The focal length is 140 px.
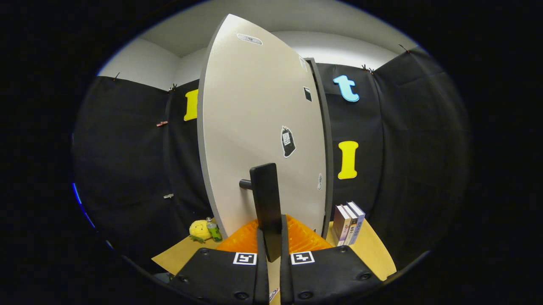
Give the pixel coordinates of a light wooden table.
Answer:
(373, 250)

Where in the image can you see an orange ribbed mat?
(303, 239)

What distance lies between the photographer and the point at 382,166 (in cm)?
76.2

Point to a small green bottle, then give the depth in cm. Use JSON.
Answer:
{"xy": [214, 231], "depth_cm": 57.0}

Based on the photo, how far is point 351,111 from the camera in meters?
0.757

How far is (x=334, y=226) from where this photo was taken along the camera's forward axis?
1.887ft

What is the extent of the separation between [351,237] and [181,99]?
1.499 m

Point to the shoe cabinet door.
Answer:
(258, 127)

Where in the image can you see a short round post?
[245,184]

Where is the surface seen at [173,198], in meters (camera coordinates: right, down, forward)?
(-0.797, 0.360, 0.834)

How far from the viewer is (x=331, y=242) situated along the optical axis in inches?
20.74

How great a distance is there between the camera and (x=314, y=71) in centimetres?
32.2

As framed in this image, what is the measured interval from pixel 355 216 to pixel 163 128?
4.540 feet

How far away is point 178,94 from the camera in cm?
85.3

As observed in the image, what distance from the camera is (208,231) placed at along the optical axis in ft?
1.914

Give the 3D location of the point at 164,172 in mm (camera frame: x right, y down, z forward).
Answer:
(-843, 124, 810)

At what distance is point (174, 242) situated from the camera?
0.716 meters

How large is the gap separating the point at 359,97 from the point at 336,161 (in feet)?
1.749

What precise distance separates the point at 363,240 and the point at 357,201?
0.406 meters
